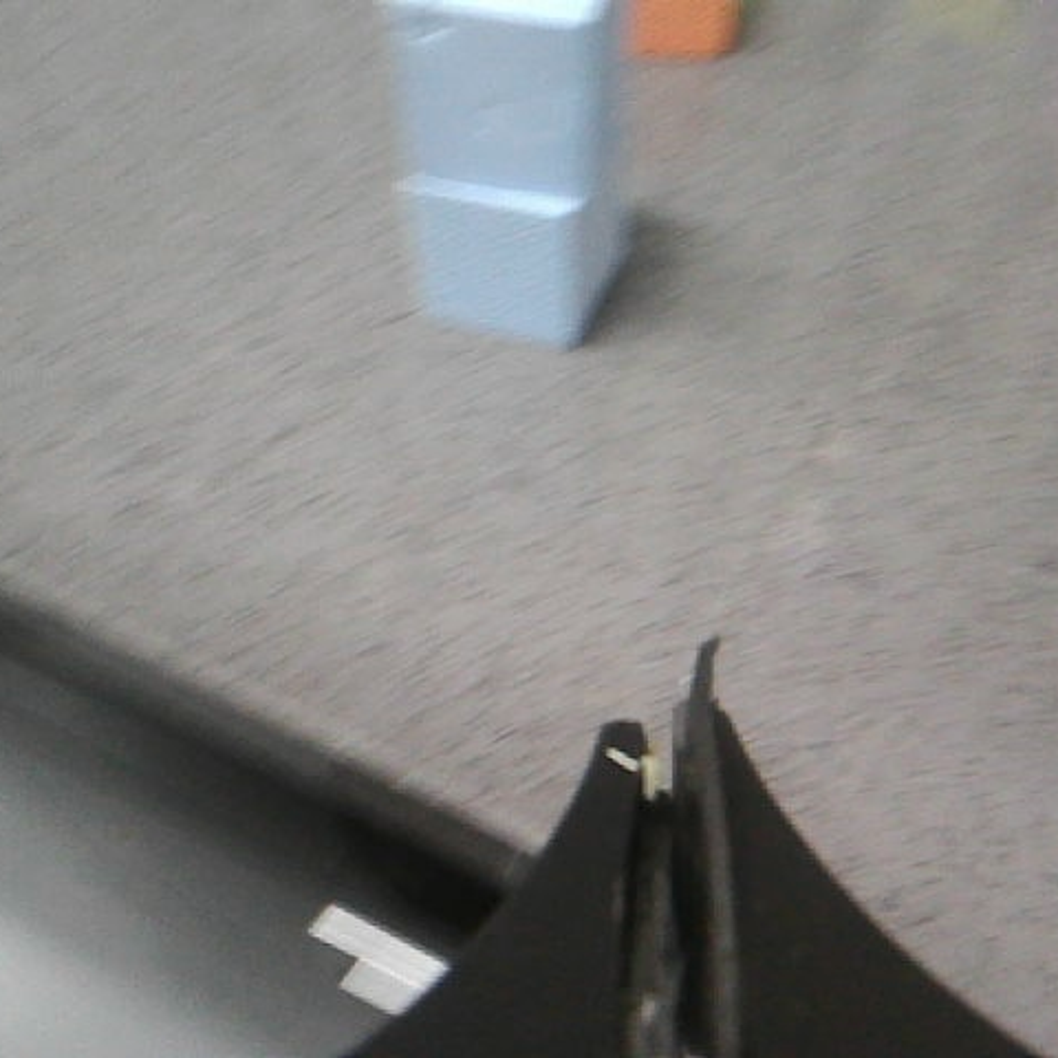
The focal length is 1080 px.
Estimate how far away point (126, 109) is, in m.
0.49
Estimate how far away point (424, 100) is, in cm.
34.4
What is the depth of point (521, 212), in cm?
36.2
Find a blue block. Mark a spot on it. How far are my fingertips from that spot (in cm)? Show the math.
Where the fingertips would meet: at (675, 801), depth ~ 11.7 cm
Blue block: at (514, 263), depth ~ 38.0 cm
Ahead = object depth - fingertip depth = 38.0 - 11.7 = 26.3 cm
Right of the fingertips ~ -4.9 cm
Down from the fingertips ~ -11.6 cm
Distance = sqrt(ahead**2 + right**2 + down**2) = sqrt(26.3**2 + (-4.9)**2 + (-11.6)**2) = 29.2 cm
